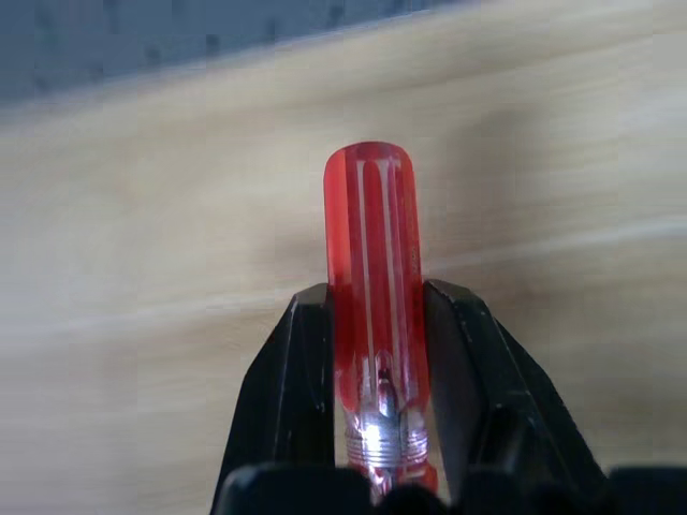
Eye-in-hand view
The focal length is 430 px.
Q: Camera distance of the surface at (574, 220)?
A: 0.120 m
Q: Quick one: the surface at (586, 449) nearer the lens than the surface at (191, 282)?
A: Yes
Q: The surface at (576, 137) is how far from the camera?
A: 0.124 m
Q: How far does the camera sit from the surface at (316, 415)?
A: 0.066 m
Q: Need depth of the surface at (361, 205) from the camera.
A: 0.099 m
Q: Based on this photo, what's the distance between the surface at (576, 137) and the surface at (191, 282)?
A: 0.127 m
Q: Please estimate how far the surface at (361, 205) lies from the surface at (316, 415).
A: 0.050 m
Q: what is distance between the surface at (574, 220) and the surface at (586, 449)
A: 0.077 m
